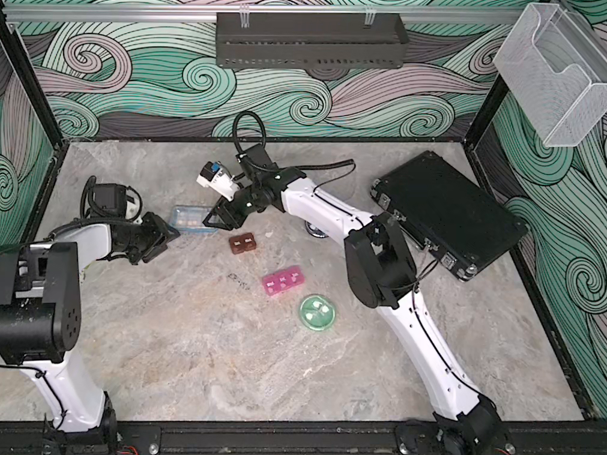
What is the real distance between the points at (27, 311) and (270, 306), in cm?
53.7
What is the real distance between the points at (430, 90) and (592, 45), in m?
0.392
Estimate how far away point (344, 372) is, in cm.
83.4
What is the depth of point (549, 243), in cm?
97.6
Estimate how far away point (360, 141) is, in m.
1.259
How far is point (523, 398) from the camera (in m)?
0.809
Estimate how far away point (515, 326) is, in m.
0.897
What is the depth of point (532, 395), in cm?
81.0
